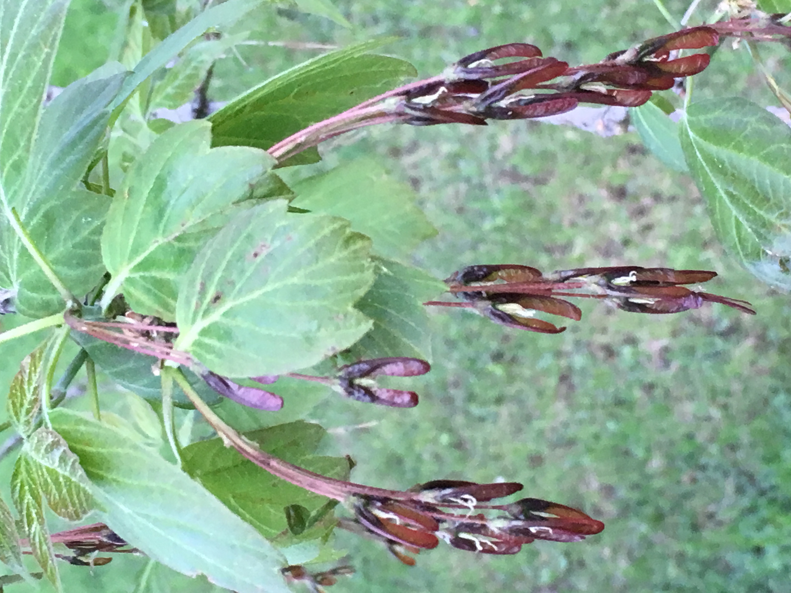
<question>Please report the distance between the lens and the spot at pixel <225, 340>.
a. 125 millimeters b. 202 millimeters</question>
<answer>b.</answer>
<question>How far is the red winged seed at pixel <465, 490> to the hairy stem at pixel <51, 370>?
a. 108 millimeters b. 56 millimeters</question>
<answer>a.</answer>
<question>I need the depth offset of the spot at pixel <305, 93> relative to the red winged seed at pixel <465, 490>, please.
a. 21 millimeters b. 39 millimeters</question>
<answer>b.</answer>
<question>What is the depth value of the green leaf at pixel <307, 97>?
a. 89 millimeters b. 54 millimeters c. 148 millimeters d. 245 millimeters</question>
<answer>d.</answer>
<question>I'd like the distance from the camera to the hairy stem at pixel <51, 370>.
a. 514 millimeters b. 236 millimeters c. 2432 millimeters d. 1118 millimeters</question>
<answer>b.</answer>
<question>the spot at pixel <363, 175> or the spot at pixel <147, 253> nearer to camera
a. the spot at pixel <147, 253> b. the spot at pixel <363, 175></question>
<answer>a.</answer>
